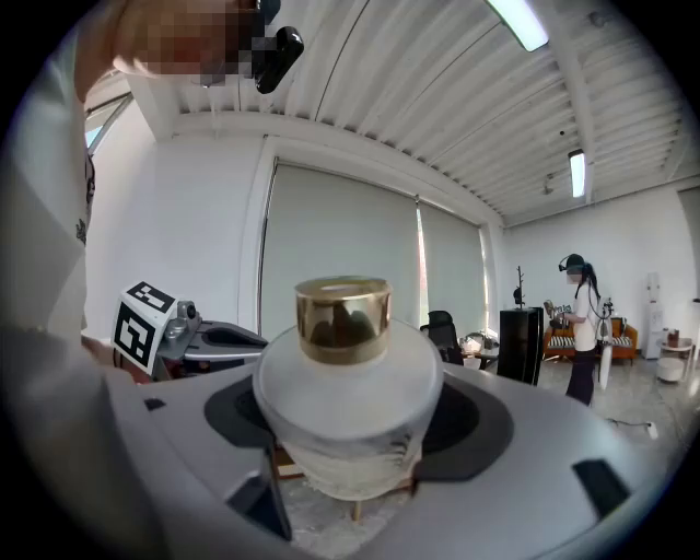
Less than 4.3 meters from the camera: is that where the point at <470, 189> is? (yes/no) -> yes
Less than 4 meters from the camera: is that where the point at <382, 247> is? (yes/no) -> yes
Less than 0.8 meters from the camera: is that where the point at <384, 146> is? (yes/no) -> no
